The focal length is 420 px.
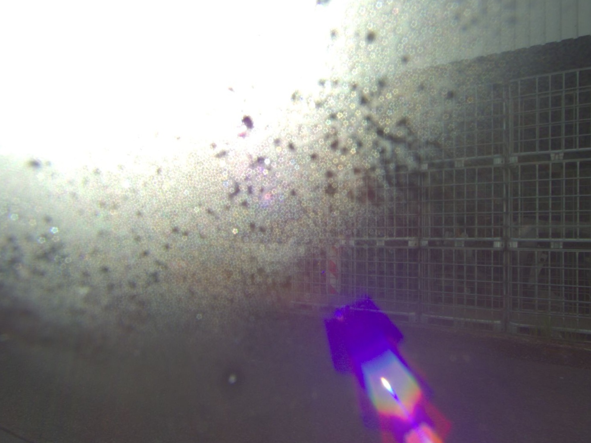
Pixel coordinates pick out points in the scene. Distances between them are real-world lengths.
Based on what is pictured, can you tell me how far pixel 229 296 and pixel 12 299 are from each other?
471 cm

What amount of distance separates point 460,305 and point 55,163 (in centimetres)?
2208

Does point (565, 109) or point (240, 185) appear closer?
point (565, 109)

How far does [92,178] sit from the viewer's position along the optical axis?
85.7 feet

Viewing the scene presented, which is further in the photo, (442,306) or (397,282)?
(442,306)

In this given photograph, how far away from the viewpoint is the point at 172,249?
1176cm

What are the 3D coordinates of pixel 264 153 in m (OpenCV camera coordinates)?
(-1.36, -2.84, 18.49)

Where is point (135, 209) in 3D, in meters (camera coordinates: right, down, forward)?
(-4.58, -0.34, 12.12)

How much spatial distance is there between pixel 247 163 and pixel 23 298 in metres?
12.4

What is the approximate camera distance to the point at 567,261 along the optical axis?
683 centimetres

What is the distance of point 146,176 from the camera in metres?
25.0

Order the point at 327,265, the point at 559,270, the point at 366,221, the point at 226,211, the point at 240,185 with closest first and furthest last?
the point at 559,270 → the point at 366,221 → the point at 327,265 → the point at 226,211 → the point at 240,185

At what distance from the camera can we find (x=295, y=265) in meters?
9.59

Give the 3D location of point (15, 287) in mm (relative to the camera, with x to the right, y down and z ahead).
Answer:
(-7469, 1688, 11247)

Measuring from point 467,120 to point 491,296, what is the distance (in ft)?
9.51

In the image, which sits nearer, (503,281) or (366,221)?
(503,281)

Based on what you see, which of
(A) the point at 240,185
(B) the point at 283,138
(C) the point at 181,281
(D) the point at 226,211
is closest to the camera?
(C) the point at 181,281

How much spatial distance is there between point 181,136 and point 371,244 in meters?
11.3

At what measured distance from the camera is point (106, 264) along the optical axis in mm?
12284

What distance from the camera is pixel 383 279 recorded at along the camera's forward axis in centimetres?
807

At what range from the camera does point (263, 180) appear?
78.7 feet

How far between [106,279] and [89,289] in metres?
2.16

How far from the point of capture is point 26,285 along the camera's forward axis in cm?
1132
